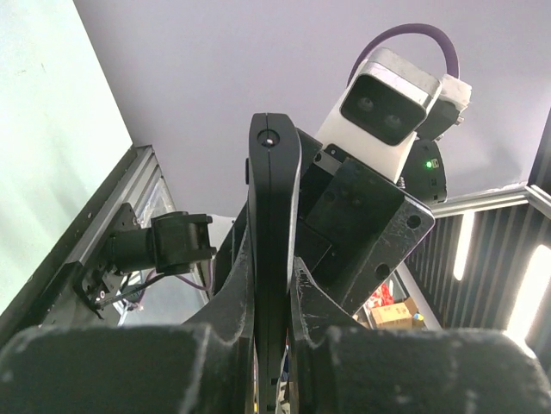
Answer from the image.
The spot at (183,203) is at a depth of 839 millimeters.
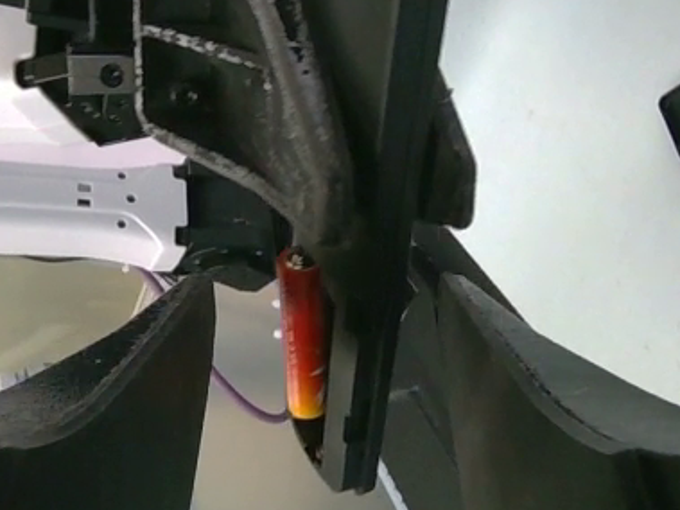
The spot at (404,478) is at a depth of 492 millimeters.
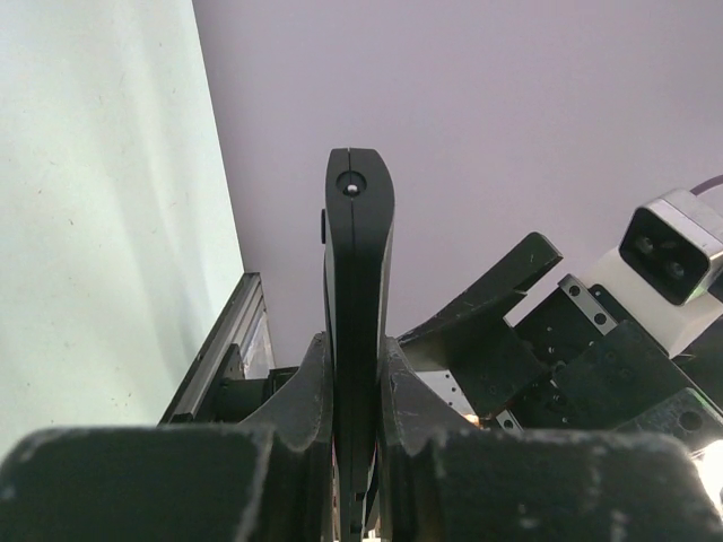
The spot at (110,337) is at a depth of 354 millimeters.
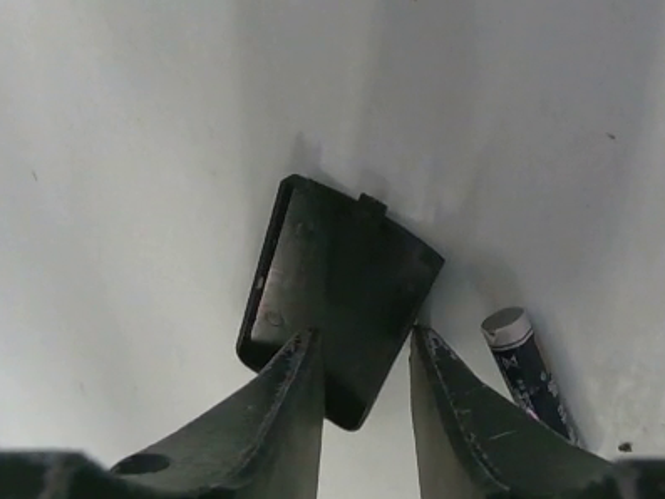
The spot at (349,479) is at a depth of 184 millimeters.
